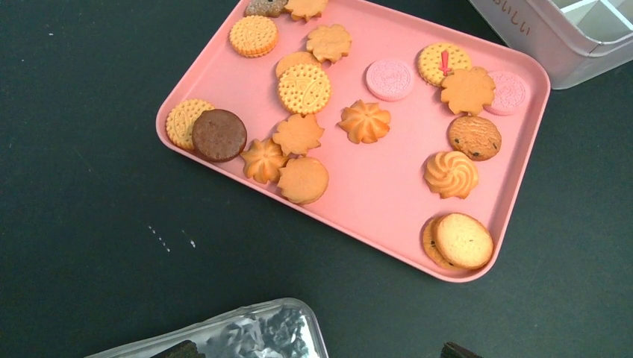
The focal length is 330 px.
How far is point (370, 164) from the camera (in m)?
0.273
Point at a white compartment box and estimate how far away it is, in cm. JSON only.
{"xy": [572, 33], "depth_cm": 25.0}
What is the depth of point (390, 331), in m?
0.231
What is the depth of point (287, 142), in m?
0.267
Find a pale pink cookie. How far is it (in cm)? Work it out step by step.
Pixel: (390, 74)
Opposite edges: (366, 80), (413, 80)
Span in pixels = 413 − 366 = 47 px
Physical span ≈ 4.2 cm
Distance from the camera = focal length × physical span ÷ span in pixels = 330 × 4.2 ÷ 47 = 29.5 cm
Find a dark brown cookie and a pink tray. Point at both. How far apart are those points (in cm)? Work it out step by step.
Dark brown cookie: pixel (218, 132), depth ≈ 26.5 cm
Pink tray: pixel (376, 204), depth ≈ 26.1 cm
Gap across the image ≈ 14.1 cm
Depth gap = 26.5 − 26.1 = 0.4 cm
Distance = √(gap across the image² + depth gap²) = √(14.1² + 0.4²) = 14.1 cm
